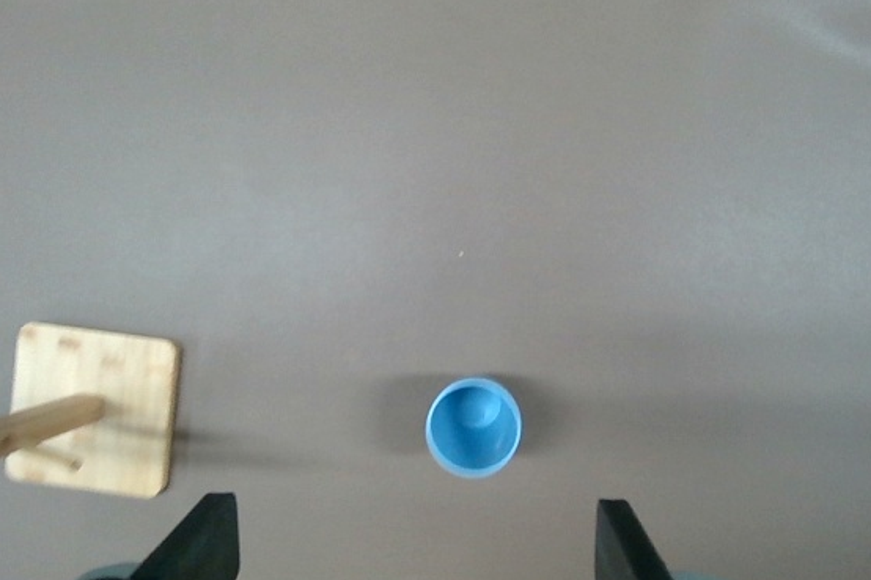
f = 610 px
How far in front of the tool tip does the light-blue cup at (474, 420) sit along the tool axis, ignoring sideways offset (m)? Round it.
Roughly 0.43 m.
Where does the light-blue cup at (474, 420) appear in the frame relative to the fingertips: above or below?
The light-blue cup at (474, 420) appears above the fingertips in the frame.
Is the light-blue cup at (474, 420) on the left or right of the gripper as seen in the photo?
The light-blue cup at (474, 420)? right.
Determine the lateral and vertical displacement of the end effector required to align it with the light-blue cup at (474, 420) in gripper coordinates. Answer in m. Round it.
Move the gripper 0.03 m to the right and 0.09 m down.
